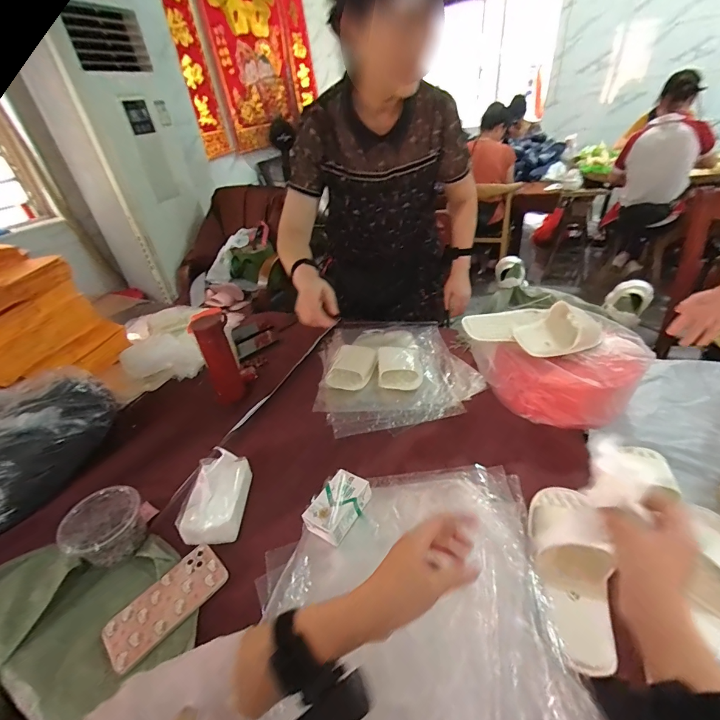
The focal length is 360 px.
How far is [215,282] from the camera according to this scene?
174.8 cm

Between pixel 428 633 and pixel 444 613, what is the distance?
0.101ft

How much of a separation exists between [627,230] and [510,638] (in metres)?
2.23

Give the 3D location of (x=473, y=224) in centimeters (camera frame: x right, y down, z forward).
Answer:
(32.8, -39.4, 104.1)

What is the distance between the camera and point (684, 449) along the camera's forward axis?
642 millimetres

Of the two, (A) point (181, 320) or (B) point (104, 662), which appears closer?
(B) point (104, 662)

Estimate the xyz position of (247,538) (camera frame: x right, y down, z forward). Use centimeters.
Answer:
(-18.6, 29.5, 59.4)

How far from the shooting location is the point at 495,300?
4.213ft

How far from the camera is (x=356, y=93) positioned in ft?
2.52

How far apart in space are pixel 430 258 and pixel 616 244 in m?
1.57

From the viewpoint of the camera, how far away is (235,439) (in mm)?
762

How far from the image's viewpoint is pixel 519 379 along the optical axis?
0.72 meters

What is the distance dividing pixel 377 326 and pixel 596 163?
1.98m

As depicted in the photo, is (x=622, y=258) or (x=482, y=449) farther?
(x=622, y=258)

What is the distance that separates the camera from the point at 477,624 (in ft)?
1.40

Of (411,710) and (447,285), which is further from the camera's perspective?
(447,285)

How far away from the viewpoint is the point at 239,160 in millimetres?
2457

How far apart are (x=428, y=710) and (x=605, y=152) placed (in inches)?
110.24

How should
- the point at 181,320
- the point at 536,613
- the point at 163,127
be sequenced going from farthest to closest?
the point at 163,127
the point at 181,320
the point at 536,613

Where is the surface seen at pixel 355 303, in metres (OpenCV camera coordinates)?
(-0.014, -0.175, 1.120)

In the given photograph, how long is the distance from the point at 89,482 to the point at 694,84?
8.427 feet

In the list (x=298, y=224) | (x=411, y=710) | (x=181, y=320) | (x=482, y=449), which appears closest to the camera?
(x=411, y=710)

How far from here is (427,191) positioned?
0.92 metres
